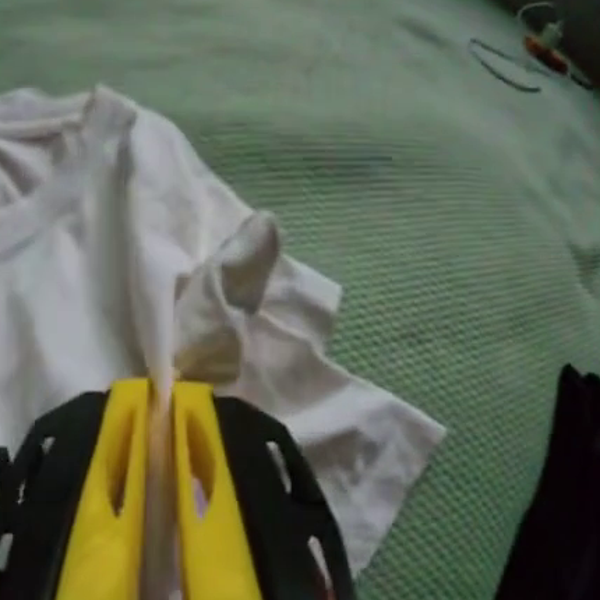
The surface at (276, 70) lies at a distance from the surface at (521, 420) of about 38.2 centimetres.
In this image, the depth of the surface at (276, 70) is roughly 37.2 centimetres.
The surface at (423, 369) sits 28.8 centimetres from the camera.
